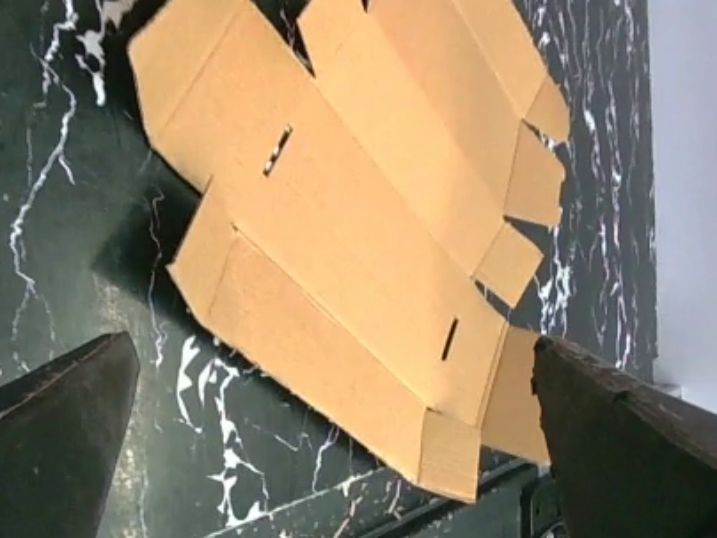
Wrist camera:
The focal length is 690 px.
**Is the cardboard at x=361, y=180 less than 0.3m from the gripper's fingertips?
1. No
2. Yes**
2

